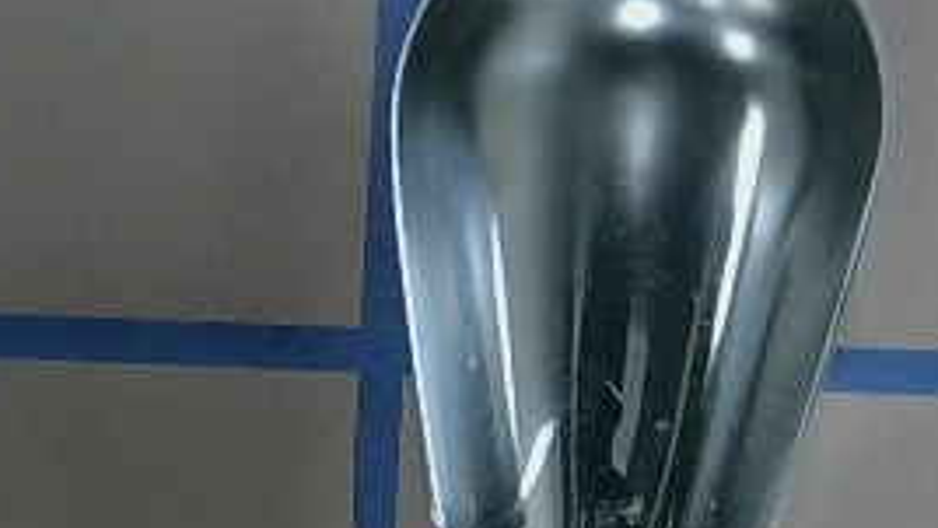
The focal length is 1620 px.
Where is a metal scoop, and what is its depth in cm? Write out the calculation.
Pixel: (642, 71)
Edge pixels: (411, 36), (869, 36)
Apparent size = 869 - 411 = 458 px
Real size ~ 8.8 cm
Distance = focal length * real size / apparent size = 1620 * 8.8 / 458 = 31.1 cm
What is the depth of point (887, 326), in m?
0.355
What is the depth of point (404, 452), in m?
0.356
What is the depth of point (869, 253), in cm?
35.5
